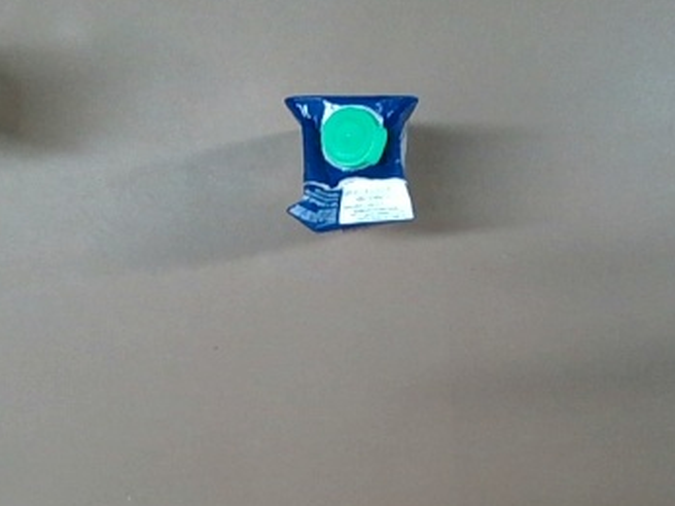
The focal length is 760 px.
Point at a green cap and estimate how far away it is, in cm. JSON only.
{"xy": [353, 135], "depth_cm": 39.0}
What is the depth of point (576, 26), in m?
0.556
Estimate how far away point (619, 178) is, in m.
0.579
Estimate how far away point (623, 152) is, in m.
0.575
